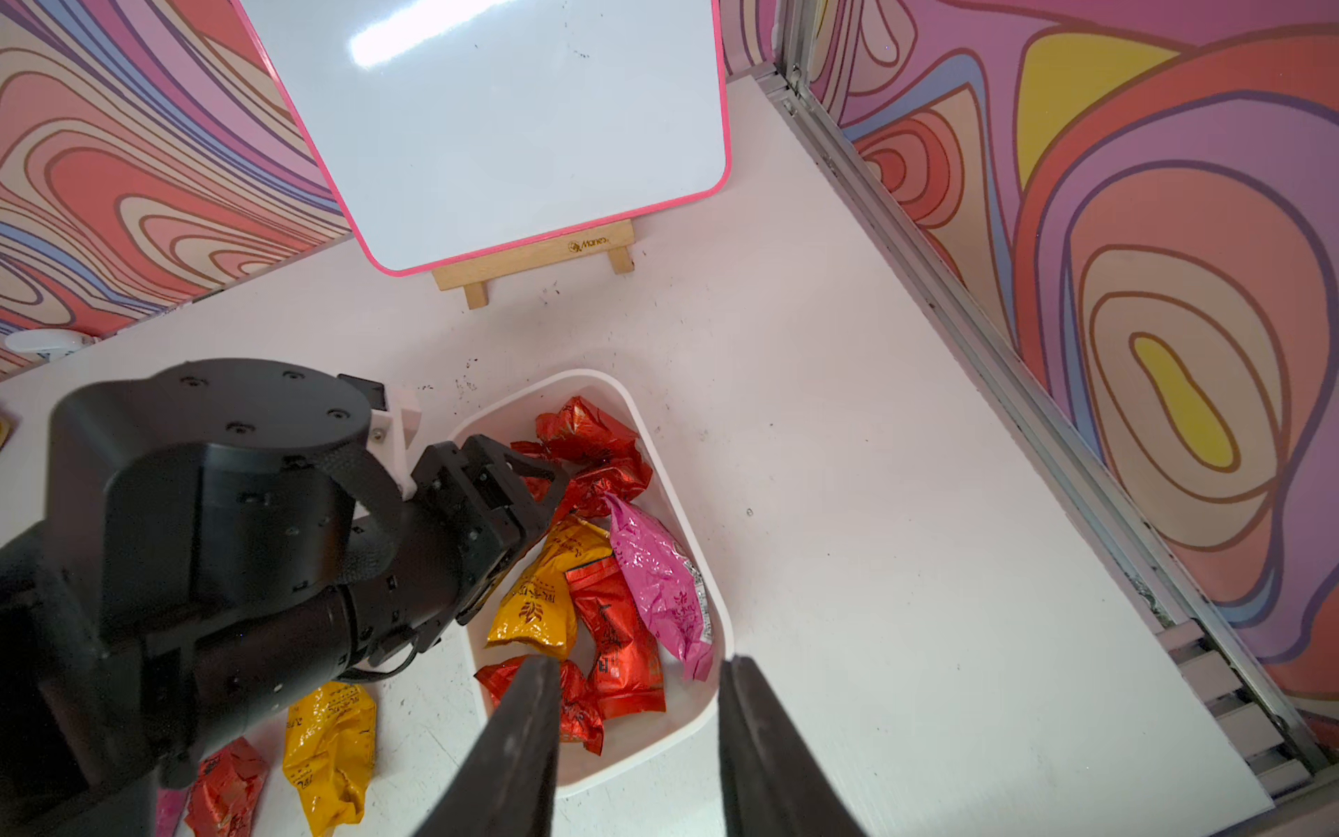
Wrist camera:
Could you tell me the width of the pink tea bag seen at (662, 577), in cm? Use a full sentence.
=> A gripper closing on the pink tea bag seen at (662, 577) needs an opening of about 5.0 cm.
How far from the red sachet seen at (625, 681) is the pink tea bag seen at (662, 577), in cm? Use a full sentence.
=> The segment joining the pink tea bag seen at (662, 577) and the red sachet seen at (625, 681) has a length of 7.2 cm.
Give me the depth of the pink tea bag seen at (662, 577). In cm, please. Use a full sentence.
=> Seen from the camera, the pink tea bag seen at (662, 577) lies at a depth of 32.8 cm.
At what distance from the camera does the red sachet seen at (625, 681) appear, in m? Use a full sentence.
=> In camera coordinates, the red sachet seen at (625, 681) has a depth of 0.325 m.
